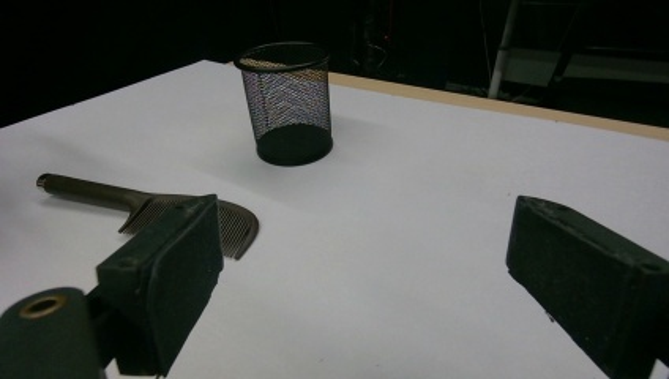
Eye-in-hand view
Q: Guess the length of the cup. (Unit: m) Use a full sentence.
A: At full length, the cup measures close to 0.126 meters.
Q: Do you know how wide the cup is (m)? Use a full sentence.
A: The width across the cup works out to 0.075 meters.
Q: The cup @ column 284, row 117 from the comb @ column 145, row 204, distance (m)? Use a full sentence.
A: The cup @ column 284, row 117 and the comb @ column 145, row 204 sit about 0.140 meters from each other.
